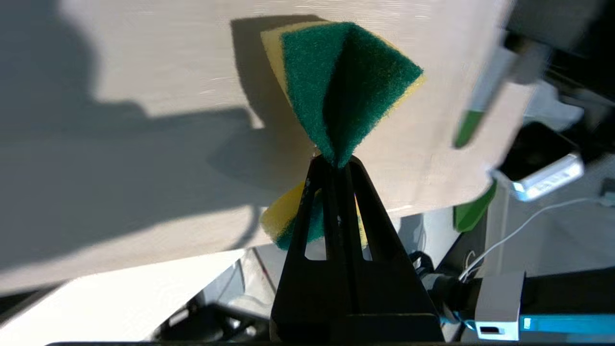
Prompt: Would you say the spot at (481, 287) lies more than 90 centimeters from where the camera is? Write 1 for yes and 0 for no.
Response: 0

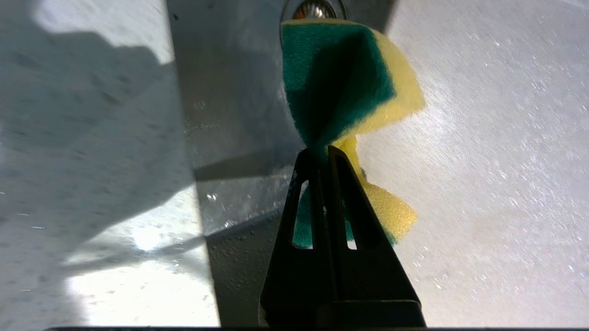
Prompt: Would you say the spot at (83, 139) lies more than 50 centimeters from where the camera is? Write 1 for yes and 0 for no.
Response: 0

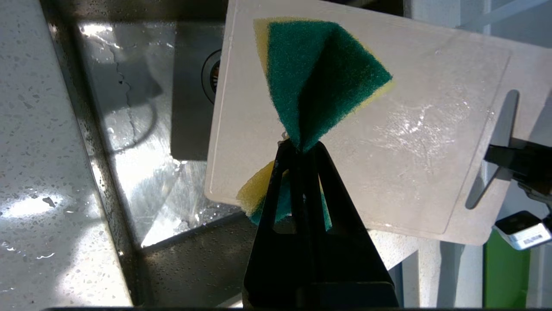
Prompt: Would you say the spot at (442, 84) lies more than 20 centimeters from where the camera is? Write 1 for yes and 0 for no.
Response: 1

